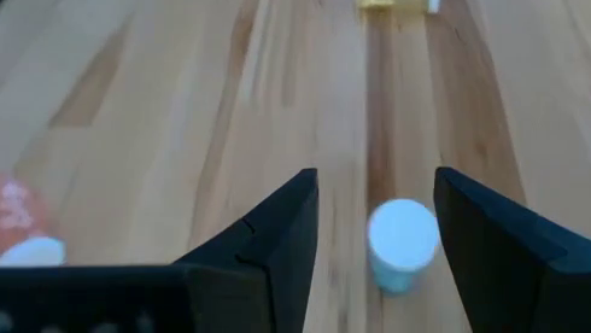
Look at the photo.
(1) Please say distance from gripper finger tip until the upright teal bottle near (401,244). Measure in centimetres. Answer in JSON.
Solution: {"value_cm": 4.8}
